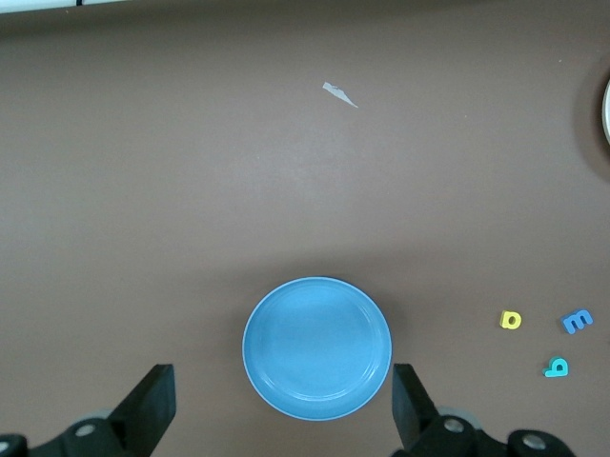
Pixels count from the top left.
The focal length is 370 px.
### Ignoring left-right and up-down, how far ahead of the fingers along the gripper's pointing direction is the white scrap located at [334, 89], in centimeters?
33.9cm in the pointing direction.

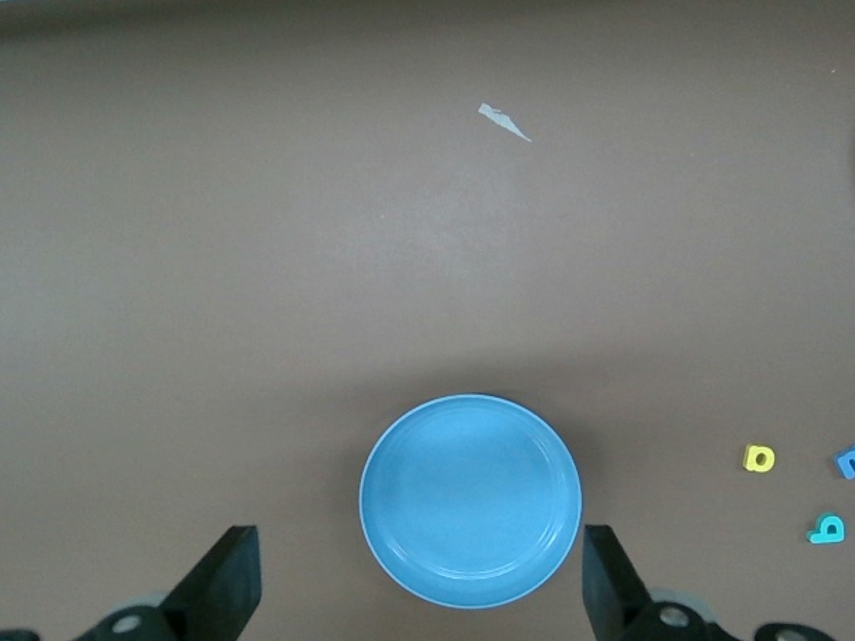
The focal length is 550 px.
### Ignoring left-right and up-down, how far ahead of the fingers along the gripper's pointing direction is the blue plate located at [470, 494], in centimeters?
33.1cm in the pointing direction.

